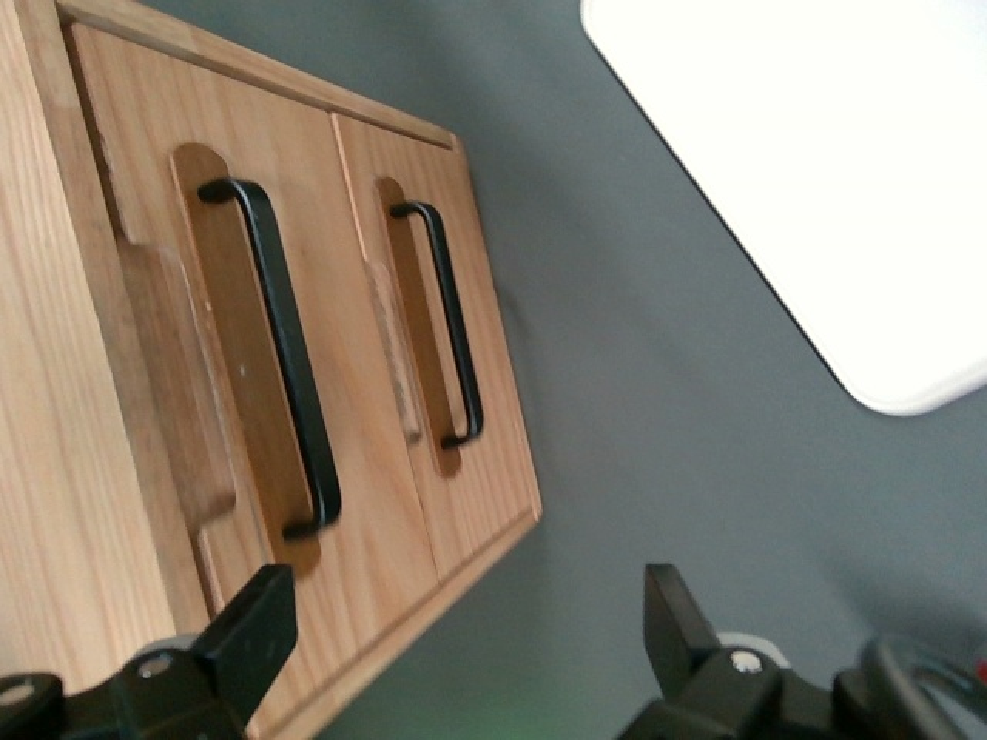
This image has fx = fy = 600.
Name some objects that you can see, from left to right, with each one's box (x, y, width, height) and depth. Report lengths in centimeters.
wooden cabinet: [0, 0, 540, 738], 22.2 cm
white rectangular panel: [581, 0, 406, 415], 38.4 cm

